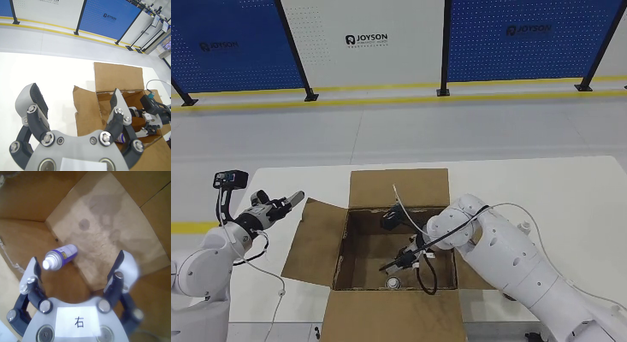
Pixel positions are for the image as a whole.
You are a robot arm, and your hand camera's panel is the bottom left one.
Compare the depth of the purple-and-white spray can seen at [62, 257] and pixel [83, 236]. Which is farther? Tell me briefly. It would be pixel [83, 236].
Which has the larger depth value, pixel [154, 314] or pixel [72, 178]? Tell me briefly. Pixel [72, 178], I'd say.
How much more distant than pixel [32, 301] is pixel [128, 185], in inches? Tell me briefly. I'd say 3.5 inches.
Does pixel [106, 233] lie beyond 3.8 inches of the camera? yes
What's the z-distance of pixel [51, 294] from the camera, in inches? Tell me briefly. About 5.9 inches.
